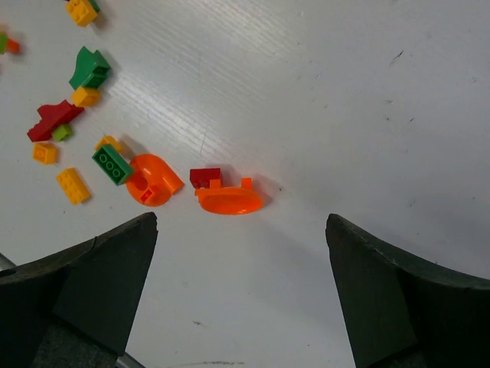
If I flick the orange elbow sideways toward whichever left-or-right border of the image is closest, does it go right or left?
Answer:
left
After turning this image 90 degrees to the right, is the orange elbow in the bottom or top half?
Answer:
top
